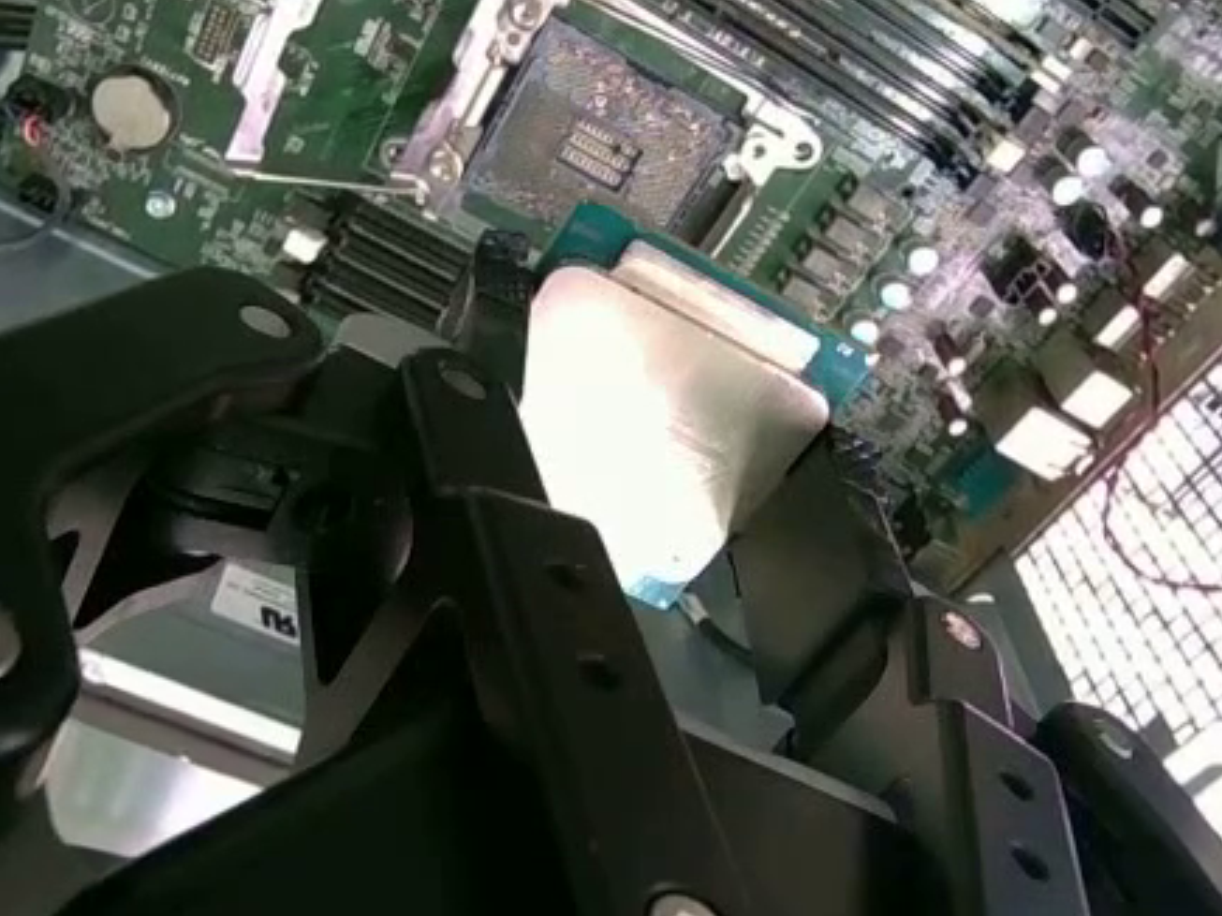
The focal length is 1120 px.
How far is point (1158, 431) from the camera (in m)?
0.301
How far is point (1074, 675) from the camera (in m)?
0.292
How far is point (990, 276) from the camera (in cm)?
31.8
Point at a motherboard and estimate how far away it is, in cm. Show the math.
Position in the image: (922, 60)
Endpoints: (7, 172), (1214, 172)
Size in the image = 1214 - 7 = 1207 px
True size ≈ 33.0 cm
Distance = focal length * true size / size in the image = 1120 * 33.0 / 1207 = 30.6 cm
